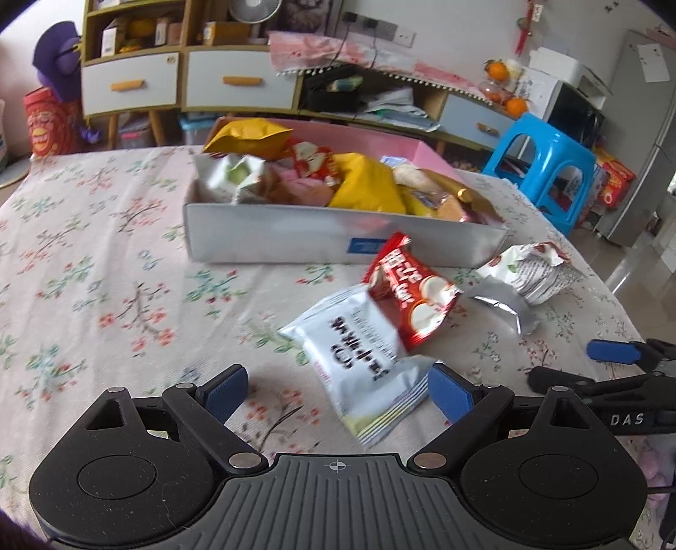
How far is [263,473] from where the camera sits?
5.6 centimetres

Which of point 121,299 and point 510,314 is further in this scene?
point 510,314

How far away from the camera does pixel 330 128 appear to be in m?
0.337

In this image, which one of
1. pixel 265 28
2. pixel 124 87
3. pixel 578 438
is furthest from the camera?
pixel 265 28

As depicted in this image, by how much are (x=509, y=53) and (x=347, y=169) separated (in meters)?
1.537

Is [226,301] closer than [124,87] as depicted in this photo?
Yes

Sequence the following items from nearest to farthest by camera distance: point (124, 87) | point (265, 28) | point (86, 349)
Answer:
point (86, 349) < point (124, 87) < point (265, 28)

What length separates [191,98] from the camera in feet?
2.661

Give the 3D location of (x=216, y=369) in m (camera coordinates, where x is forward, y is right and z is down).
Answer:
(0.158, -0.066, 0.041)

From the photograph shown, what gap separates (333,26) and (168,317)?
1287mm

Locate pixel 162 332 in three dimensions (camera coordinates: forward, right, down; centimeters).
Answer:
(16.4, -10.4, 2.4)

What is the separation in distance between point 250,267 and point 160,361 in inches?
3.60

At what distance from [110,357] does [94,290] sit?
6.0cm

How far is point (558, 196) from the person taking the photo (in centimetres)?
133.2

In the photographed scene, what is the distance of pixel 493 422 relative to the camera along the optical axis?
0.074 m

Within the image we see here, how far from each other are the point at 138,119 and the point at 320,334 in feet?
3.914

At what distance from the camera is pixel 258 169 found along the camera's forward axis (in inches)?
7.41

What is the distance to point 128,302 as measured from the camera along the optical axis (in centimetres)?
17.1

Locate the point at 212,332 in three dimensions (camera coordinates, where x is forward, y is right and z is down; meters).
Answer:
(0.172, -0.074, 0.024)

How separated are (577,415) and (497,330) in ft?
0.519

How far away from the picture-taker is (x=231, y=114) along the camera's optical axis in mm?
924

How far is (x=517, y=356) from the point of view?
204 millimetres

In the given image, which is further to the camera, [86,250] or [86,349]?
[86,250]
